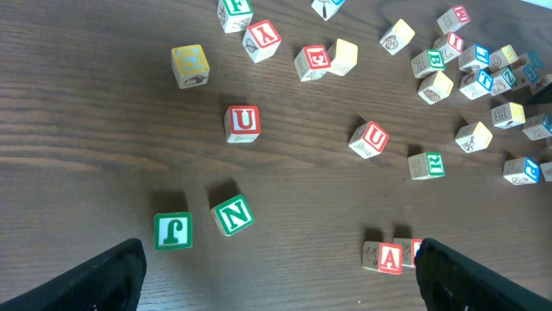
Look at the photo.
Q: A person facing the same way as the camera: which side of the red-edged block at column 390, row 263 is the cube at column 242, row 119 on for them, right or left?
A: Left
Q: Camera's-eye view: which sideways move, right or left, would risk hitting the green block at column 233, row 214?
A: Left
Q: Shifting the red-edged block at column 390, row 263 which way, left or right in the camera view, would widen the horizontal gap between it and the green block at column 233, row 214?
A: Right
